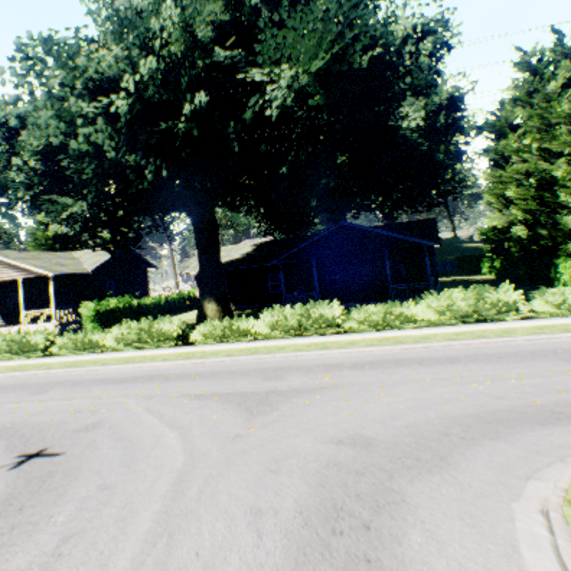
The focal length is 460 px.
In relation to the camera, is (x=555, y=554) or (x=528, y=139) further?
(x=528, y=139)

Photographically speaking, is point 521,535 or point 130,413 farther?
point 130,413

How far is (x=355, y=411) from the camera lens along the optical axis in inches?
409

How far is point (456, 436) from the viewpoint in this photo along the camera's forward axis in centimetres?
862

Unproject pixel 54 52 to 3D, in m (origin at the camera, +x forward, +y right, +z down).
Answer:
(18.28, -10.11, -10.16)

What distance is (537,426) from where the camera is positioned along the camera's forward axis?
28.7ft

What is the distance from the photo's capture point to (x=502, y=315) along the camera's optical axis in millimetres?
19181

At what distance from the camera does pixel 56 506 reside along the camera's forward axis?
286 inches

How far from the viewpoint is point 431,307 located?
19676mm

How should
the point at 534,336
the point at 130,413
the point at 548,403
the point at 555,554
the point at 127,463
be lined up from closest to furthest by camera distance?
the point at 555,554 < the point at 127,463 < the point at 548,403 < the point at 130,413 < the point at 534,336

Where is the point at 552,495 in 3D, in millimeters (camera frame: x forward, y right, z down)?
(6326, 3245, 2510)

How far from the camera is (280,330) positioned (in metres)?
20.7

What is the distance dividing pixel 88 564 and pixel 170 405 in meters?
6.44

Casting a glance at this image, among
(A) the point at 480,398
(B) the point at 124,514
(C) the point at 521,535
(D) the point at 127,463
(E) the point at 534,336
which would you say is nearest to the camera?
(C) the point at 521,535

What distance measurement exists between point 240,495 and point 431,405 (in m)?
4.90

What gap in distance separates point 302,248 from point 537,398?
78.2ft

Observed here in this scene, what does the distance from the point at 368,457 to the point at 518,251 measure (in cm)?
3553

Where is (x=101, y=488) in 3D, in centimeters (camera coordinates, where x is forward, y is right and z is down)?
(778, -303, 324)

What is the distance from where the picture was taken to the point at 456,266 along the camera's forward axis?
60262mm

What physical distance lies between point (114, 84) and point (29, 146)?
7.25 metres

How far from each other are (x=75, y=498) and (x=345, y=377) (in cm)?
777

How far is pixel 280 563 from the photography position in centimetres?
558

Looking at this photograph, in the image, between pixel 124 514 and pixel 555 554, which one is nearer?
pixel 555 554
